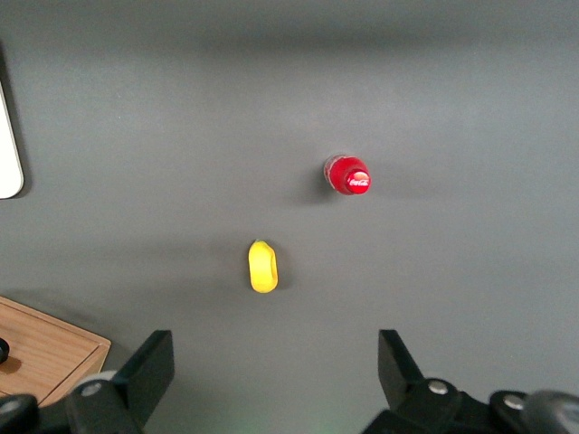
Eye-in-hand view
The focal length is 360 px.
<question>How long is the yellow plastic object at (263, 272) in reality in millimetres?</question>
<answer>82 mm</answer>
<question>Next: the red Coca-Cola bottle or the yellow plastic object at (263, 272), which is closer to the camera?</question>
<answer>the red Coca-Cola bottle</answer>
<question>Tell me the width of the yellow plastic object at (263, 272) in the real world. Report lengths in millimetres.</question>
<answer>39 mm</answer>
